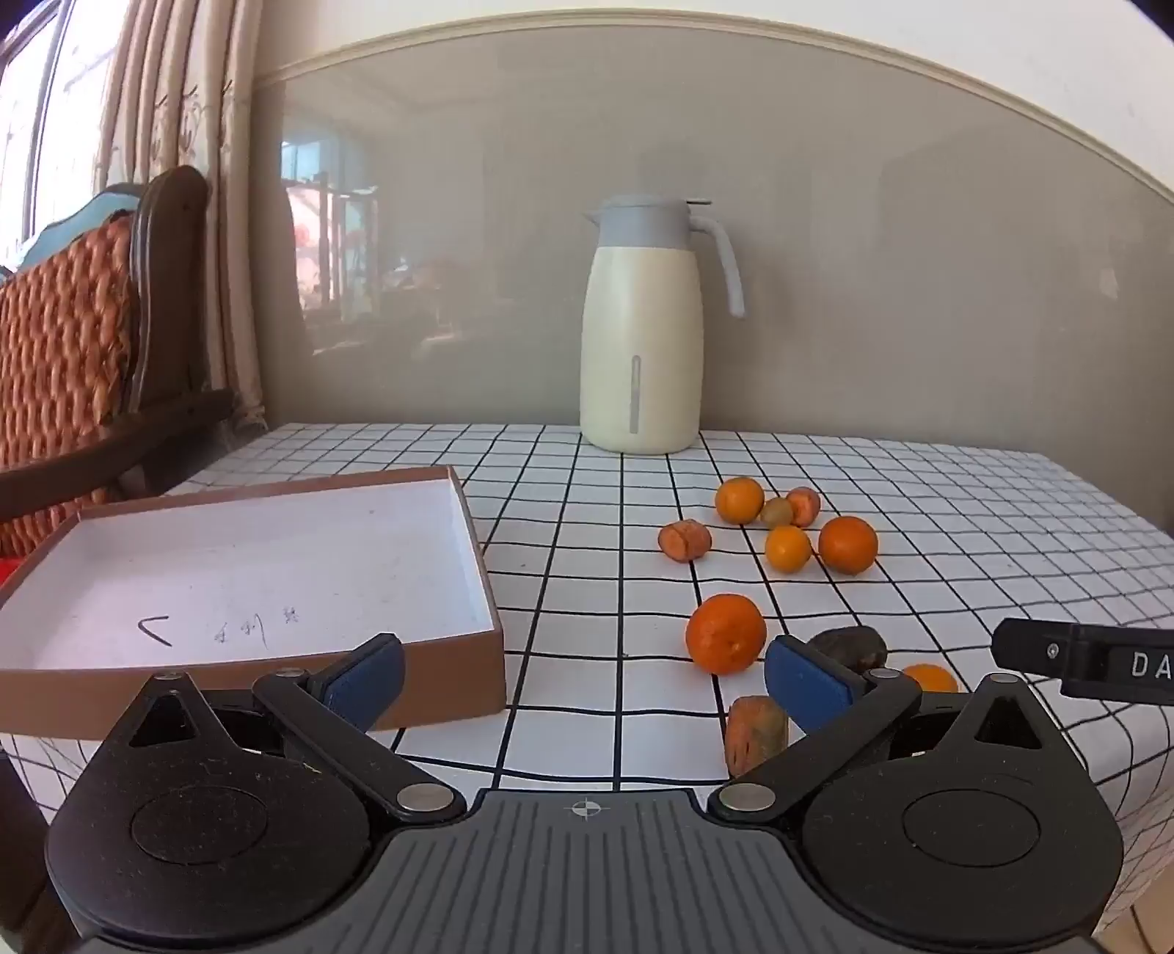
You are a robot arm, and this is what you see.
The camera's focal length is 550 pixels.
| the orange @ (727,627) width across | 3.9 cm |
| farther from camera (the orange @ (727,627) vs the cream thermos jug) | the cream thermos jug |
| measured distance the orange @ (727,627) to the cream thermos jug @ (642,310) | 36.5 cm |
